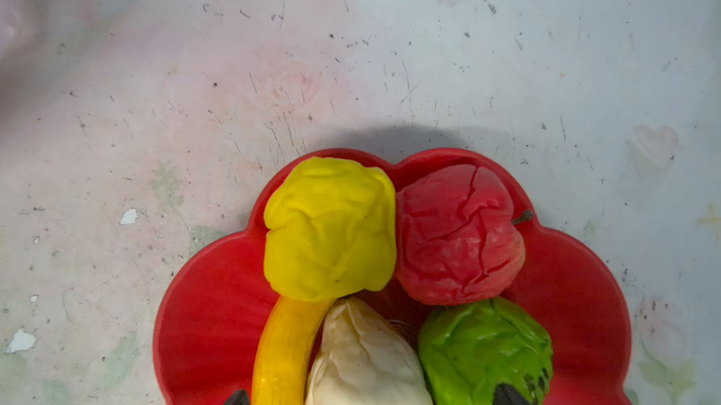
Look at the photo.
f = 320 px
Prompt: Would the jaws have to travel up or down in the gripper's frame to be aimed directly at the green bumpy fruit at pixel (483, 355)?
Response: down

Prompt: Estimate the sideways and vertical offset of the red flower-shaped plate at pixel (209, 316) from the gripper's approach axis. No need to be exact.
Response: left by 0.09 metres, down by 0.04 metres

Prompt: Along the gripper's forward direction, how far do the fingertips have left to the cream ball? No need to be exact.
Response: 0.04 metres

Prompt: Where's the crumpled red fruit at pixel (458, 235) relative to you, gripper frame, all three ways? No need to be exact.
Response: right by 0.04 metres, up by 0.01 metres, forward by 0.07 metres

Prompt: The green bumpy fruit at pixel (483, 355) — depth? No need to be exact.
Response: 0.15 metres

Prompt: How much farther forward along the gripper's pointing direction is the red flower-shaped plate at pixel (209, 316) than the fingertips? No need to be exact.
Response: 0.08 metres

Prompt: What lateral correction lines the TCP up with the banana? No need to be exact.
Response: left by 0.04 metres

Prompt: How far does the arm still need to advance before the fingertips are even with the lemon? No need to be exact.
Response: 0.06 metres

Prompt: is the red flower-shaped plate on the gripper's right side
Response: no

